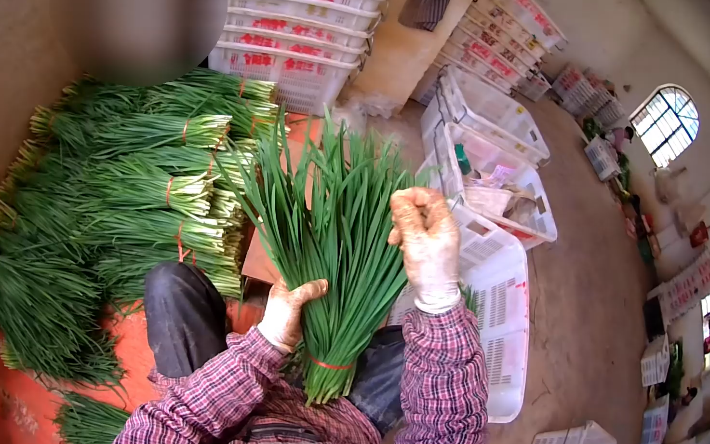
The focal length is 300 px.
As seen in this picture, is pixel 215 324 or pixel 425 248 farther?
pixel 215 324

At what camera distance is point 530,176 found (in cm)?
142.0

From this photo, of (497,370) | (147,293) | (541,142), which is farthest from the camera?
(541,142)

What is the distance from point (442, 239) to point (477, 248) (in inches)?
36.10

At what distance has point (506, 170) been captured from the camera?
4.168 feet

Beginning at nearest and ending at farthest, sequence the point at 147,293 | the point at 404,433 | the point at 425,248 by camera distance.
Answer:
the point at 425,248 → the point at 404,433 → the point at 147,293

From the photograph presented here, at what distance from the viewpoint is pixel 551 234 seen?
1.188 metres

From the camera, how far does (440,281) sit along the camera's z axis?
297 mm

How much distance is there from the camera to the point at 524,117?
1.634 m

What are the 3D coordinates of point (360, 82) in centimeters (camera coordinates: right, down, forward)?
(4.1, -72.0, 141.2)

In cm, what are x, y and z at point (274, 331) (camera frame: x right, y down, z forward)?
(-10.6, 14.9, 37.2)

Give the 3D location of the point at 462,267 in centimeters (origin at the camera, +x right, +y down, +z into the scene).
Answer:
(48.2, 20.6, 125.5)

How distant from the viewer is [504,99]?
63.32 inches

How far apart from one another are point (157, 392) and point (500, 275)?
1201 millimetres

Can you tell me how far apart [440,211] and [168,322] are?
0.451 metres

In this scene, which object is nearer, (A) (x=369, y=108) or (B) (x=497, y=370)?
(B) (x=497, y=370)

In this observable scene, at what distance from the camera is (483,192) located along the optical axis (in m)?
1.184

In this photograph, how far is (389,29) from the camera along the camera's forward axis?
1.161 m

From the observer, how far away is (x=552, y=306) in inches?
66.07

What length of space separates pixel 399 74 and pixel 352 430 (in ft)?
4.983

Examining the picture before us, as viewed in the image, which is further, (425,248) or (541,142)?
(541,142)

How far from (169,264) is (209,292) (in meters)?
0.094

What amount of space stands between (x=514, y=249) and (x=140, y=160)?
134.8 centimetres
